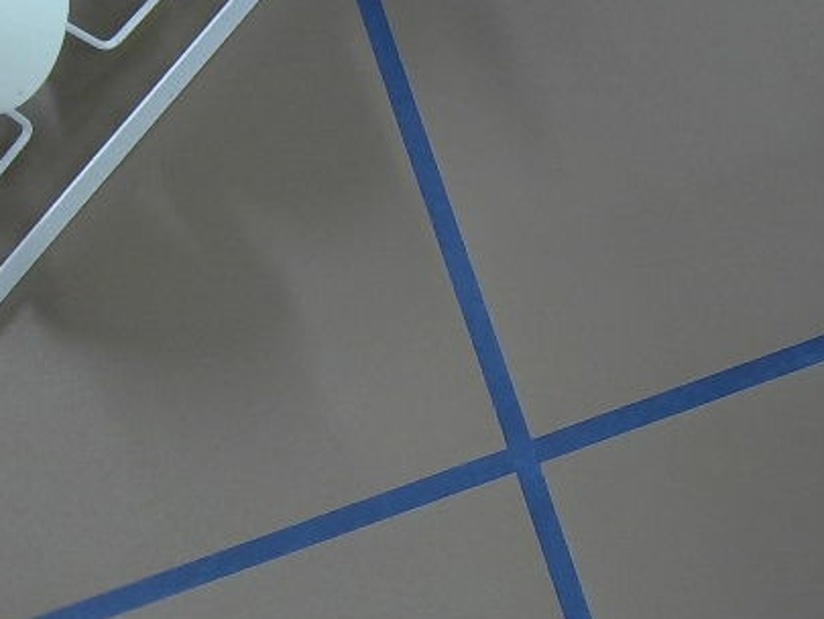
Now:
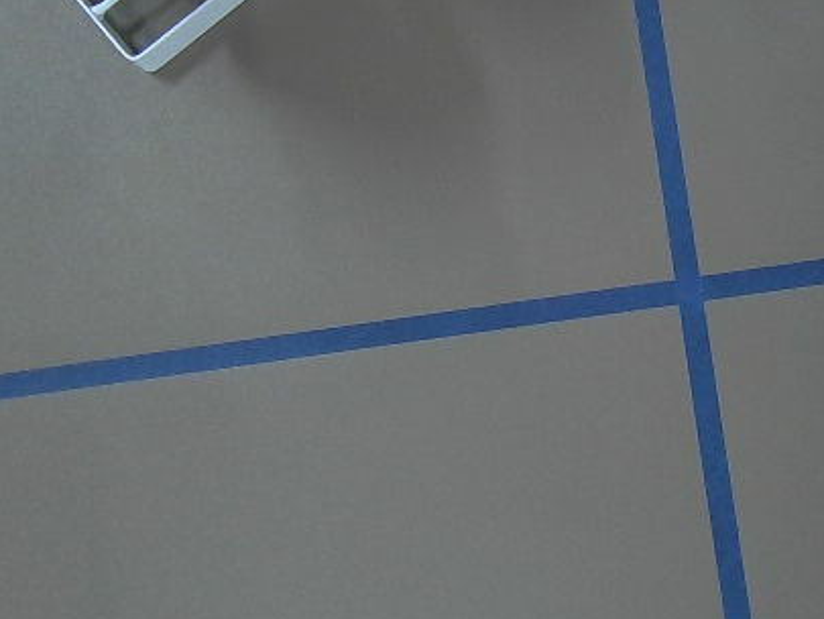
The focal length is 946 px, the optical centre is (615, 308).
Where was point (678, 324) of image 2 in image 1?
[519, 492]
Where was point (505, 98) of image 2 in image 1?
[310, 302]
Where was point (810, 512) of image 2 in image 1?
out of view
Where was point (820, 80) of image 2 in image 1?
[611, 224]
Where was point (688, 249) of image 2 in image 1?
[515, 415]
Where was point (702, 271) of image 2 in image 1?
[533, 434]
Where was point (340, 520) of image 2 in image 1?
out of view
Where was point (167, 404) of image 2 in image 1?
out of view
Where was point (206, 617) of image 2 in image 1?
out of view
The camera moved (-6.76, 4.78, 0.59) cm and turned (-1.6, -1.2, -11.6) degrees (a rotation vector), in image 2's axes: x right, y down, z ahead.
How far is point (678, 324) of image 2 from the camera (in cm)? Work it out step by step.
Match in image 1: (519, 492)
Lens distortion: small
With the camera's turn undone = (519, 492) rotated by (1.6, 1.2, 11.6) degrees = (507, 444)
Disparity in x = 507 - 678 = -171 px
Pixels from centre = 507 - 615 = -108 px
Depth = (focal length * move right - pixels from centre * move ahead) / disparity = (946 * (-6.76) - (-108) * 0.59) / (-171) = (-6394.96 - (-63.72)) / (-171) = -6331.24 / (-171) = 37.0 cm
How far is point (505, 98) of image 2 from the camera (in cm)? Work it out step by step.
Match in image 1: (310, 302)
Lens distortion: small
With the camera's turn undone = (310, 302) rotated by (1.6, 1.2, 11.6) degrees = (341, 217)
Disparity in x = 341 - 505 = -164 px
Pixels from centre = 341 - 615 = -274 px
Depth = (focal length * move right - pixels from centre * move ahead) / disparity = (946 * (-6.76) - (-274) * 0.59) / (-164) = (-6394.96 - (-161.66)) / (-164) = -6233.3 / (-164) = 38.0 cm
